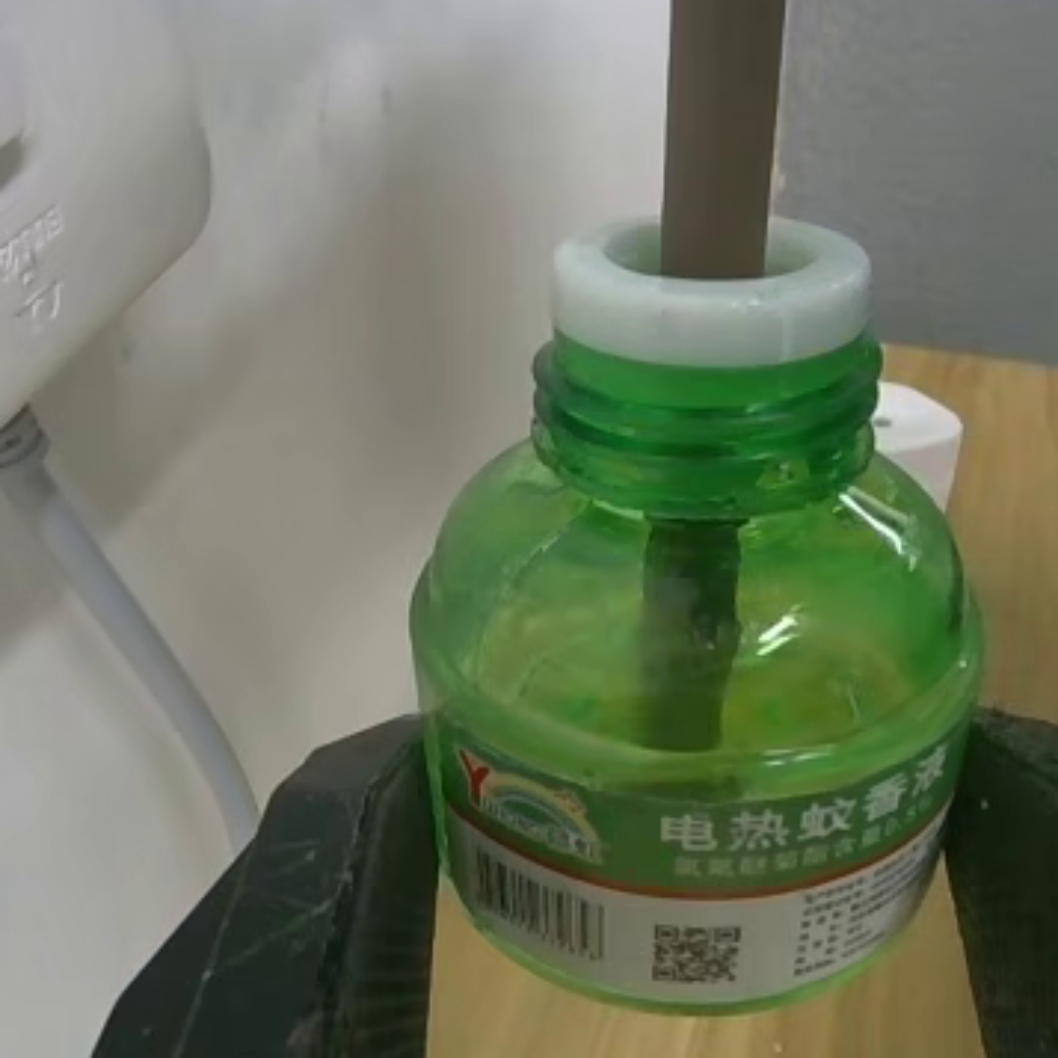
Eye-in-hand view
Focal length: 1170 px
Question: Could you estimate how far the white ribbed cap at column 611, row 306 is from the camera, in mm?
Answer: About 73mm.

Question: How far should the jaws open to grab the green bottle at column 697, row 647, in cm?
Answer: Around 4.3cm across.

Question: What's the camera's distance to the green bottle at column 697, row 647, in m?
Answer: Its depth is about 0.079m.

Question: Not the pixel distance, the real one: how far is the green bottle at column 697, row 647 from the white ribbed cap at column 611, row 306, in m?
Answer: Approximately 0.023m.

